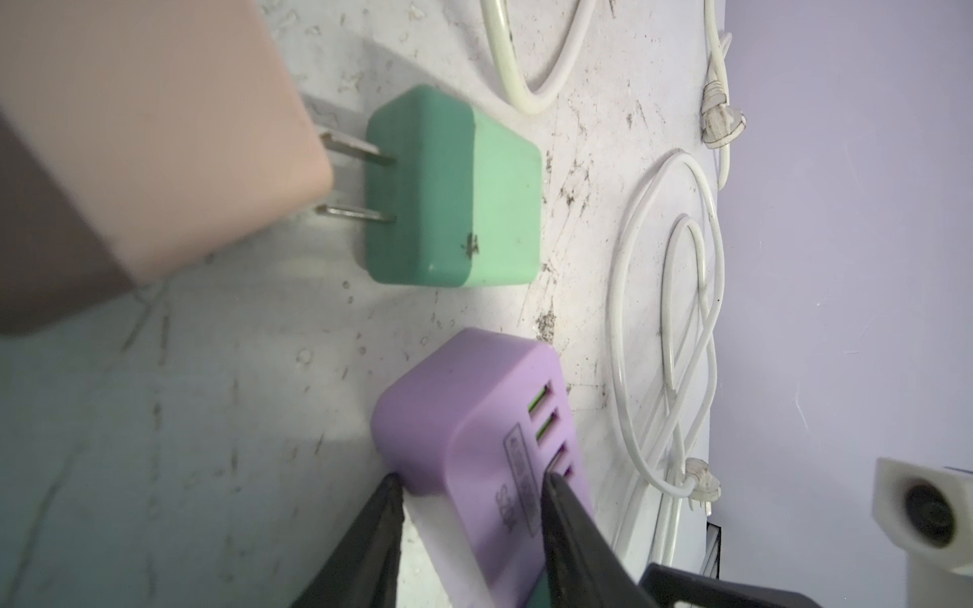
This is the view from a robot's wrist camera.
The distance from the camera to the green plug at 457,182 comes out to 3.0 in.
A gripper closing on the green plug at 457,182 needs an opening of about 1.9 in.
